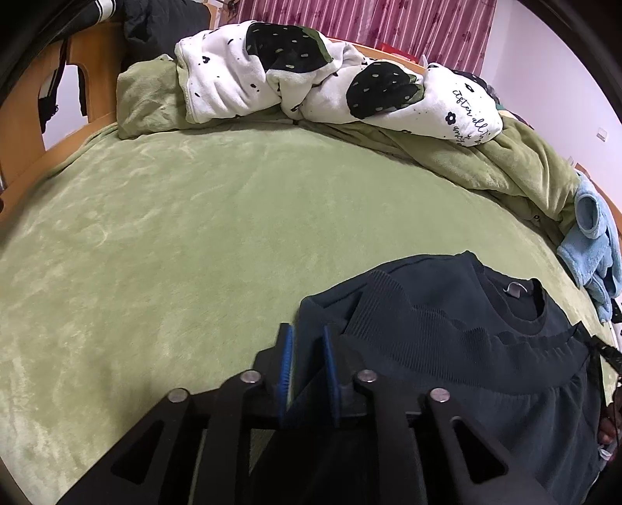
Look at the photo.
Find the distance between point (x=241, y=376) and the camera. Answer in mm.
76 millimeters, roughly.
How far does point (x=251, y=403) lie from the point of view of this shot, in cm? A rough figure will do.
About 7 centimeters.
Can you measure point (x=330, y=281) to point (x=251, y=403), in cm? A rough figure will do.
Close to 13 centimeters.
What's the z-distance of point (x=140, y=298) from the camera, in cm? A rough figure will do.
The depth is 14 centimeters.
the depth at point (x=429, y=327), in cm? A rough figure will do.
Approximately 15 centimeters.
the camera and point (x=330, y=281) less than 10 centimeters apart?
no
